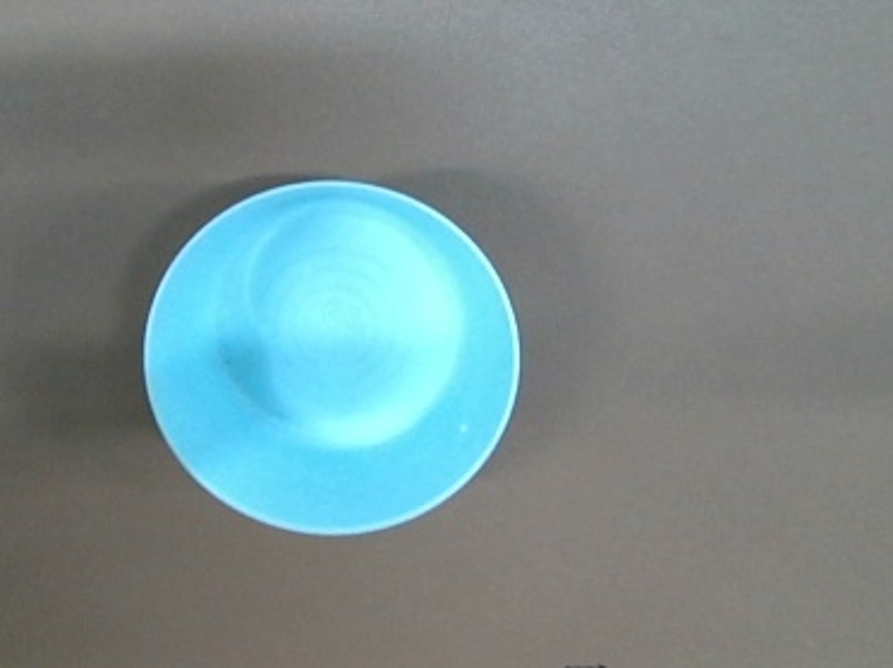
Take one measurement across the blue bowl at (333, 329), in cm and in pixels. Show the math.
Actual size: about 12.5 cm
Edges: (144, 357), (518, 357)
Apparent size = 518 - 144 = 374 px
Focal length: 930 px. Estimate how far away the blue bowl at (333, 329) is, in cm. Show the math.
Distance from the camera = focal length * actual size / apparent size = 930 * 12.5 / 374 = 31.1 cm
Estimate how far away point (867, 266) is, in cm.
33.2
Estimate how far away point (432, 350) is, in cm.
34.0
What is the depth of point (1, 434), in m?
0.358
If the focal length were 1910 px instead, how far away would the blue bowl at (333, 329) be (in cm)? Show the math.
Distance from the camera = focal length * actual size / apparent size = 1910 * 12.5 / 374 = 63.8 cm
